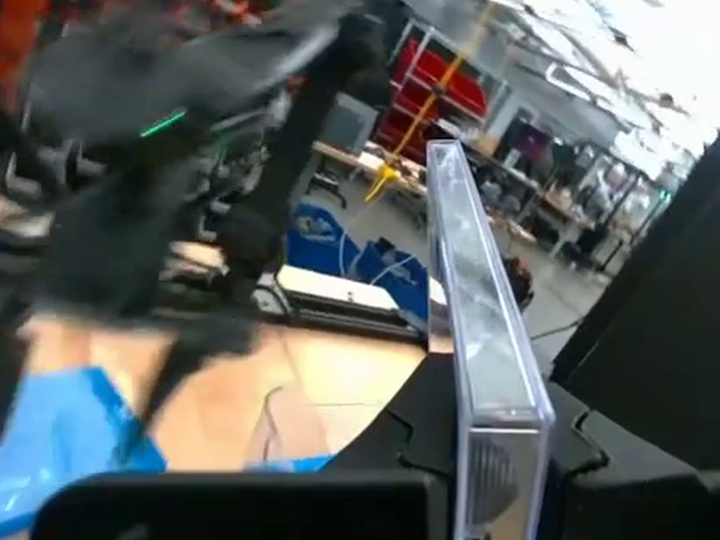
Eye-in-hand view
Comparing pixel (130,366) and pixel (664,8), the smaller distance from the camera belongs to pixel (130,366).
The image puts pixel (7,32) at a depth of 1.98 m.
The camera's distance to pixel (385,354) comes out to 0.85 m.
